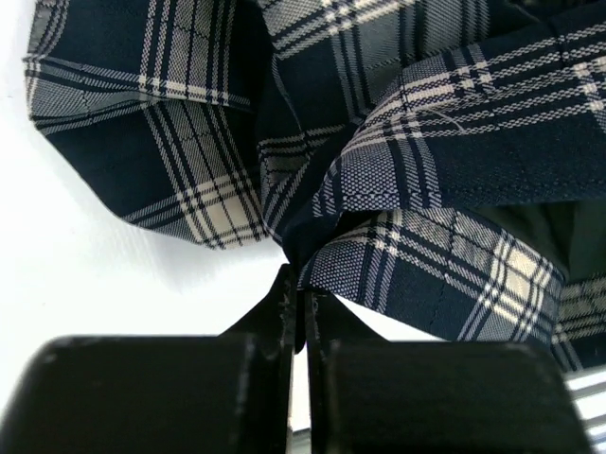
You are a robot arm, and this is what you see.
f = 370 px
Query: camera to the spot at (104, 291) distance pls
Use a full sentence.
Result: The z-distance from the camera to the spot at (104, 291) is 204 millimetres.
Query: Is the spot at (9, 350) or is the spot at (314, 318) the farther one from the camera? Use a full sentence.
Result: Measured from the camera, the farther of the spot at (9, 350) and the spot at (314, 318) is the spot at (9, 350).
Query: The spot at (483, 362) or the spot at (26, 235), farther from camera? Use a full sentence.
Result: Between the spot at (483, 362) and the spot at (26, 235), the one lying at greater depth is the spot at (26, 235).
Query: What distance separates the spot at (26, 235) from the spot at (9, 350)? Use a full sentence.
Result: The vector from the spot at (26, 235) to the spot at (9, 350) has a length of 67 millimetres.
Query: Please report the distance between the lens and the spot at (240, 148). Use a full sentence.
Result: The spot at (240, 148) appears at a camera distance of 177 millimetres.
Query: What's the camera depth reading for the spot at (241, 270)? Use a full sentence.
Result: From the viewpoint of this photo, the spot at (241, 270) is 216 millimetres away.
